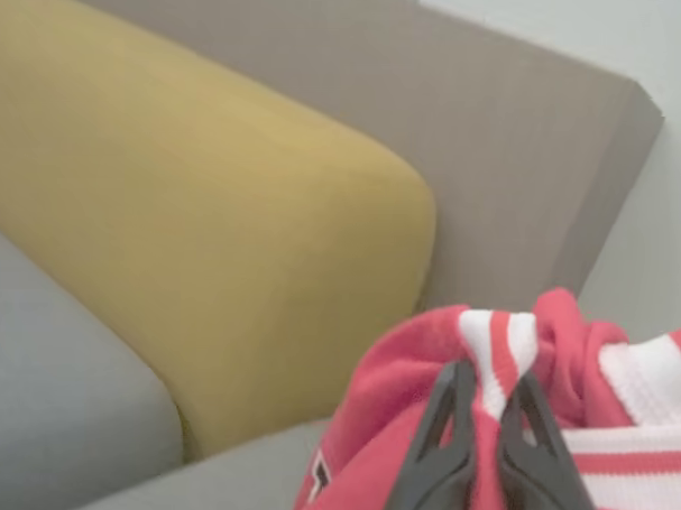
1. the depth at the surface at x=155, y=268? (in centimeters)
84.1cm
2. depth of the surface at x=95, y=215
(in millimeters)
935mm
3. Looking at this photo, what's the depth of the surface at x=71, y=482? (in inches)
24.5in
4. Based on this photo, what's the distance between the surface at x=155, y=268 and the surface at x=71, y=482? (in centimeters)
30.9cm
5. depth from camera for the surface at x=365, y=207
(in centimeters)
72.1cm
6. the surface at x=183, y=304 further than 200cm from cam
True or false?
false
